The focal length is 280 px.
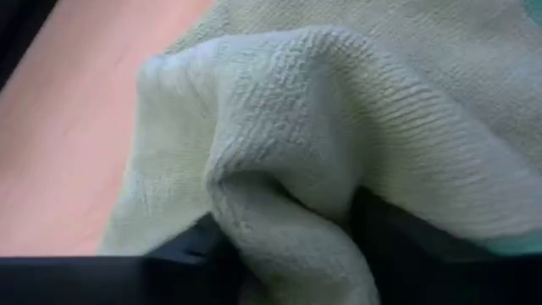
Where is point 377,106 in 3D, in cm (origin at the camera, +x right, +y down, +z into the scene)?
(3.2, -1.5, 8.5)

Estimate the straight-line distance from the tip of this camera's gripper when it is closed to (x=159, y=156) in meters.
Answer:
0.06

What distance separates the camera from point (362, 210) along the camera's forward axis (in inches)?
3.58

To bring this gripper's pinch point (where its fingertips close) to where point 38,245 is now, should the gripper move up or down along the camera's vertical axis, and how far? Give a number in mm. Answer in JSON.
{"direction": "down", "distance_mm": 28}

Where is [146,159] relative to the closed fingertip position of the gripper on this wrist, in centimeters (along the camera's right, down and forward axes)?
(-6.2, -1.7, 0.2)

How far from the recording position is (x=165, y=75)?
0.10 meters

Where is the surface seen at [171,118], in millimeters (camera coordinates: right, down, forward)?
(-39, -14, 106)

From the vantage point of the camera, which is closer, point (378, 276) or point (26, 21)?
point (378, 276)

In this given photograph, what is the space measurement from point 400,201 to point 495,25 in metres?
0.08

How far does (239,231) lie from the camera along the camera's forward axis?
0.245ft

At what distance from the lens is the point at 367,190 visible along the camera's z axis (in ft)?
0.32

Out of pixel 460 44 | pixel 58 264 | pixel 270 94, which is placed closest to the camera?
pixel 58 264

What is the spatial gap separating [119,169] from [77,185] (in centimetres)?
2.6

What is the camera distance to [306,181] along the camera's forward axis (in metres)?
0.08

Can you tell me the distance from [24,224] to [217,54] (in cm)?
14.1

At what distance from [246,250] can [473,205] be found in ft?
0.23

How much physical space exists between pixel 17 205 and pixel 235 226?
0.14m

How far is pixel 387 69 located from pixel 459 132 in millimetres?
29

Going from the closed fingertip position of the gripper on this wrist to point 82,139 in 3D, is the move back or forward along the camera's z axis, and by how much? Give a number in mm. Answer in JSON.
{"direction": "forward", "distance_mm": 34}

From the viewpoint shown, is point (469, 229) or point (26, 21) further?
point (26, 21)

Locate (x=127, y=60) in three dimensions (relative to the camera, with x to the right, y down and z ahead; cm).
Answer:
(-7.7, -5.0, 14.4)

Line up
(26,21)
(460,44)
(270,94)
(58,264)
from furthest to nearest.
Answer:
1. (26,21)
2. (460,44)
3. (270,94)
4. (58,264)

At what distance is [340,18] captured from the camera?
0.360 ft

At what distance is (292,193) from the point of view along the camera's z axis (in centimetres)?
8.5

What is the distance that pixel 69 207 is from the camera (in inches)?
5.58

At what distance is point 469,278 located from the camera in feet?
0.16

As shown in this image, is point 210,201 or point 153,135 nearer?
point 210,201
